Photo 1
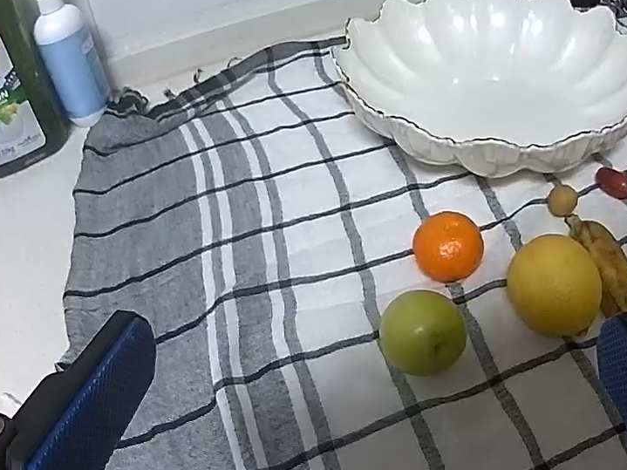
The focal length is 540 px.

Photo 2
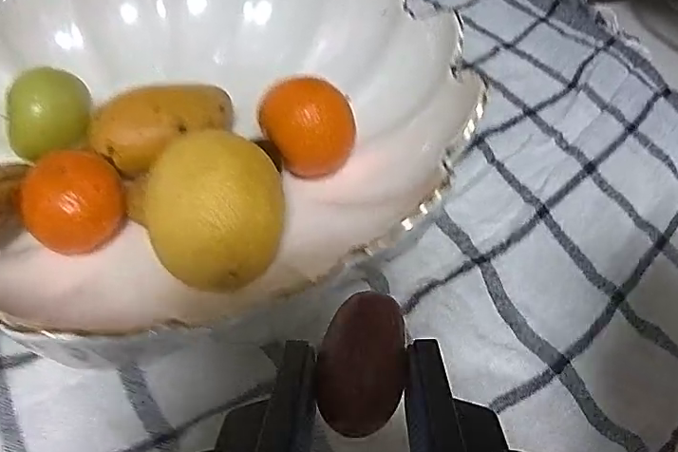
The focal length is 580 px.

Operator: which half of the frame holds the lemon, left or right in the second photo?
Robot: Left.
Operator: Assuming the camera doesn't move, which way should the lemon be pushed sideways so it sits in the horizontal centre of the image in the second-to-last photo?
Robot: Left.
